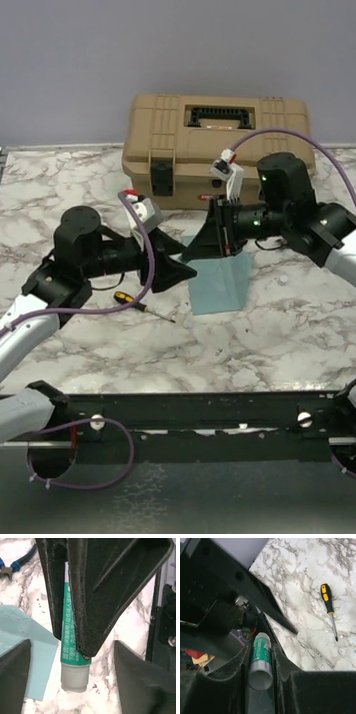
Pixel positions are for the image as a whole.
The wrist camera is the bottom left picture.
The distance separating the white cap near (73,675) from the fingertips is 1.2 in.
